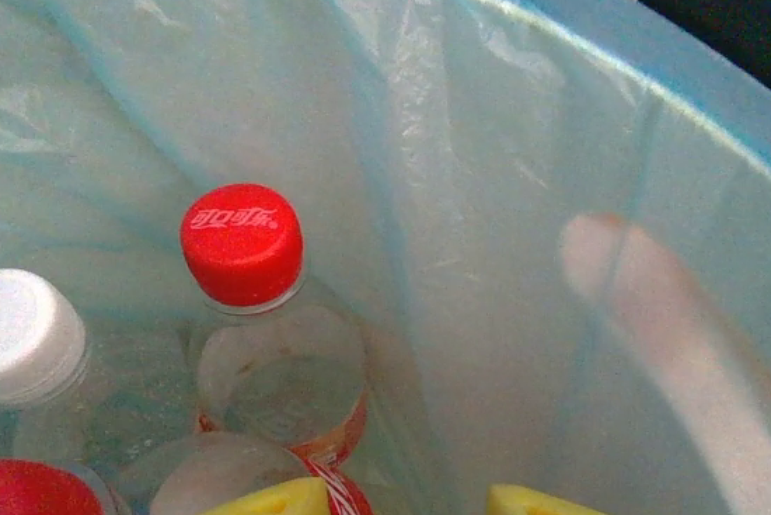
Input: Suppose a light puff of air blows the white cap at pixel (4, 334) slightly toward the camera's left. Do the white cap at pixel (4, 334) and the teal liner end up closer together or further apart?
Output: Further apart
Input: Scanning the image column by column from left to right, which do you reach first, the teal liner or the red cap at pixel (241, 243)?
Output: The red cap
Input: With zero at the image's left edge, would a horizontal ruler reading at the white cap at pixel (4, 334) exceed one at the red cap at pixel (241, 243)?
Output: No
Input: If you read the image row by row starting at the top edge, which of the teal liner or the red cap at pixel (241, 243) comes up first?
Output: The teal liner
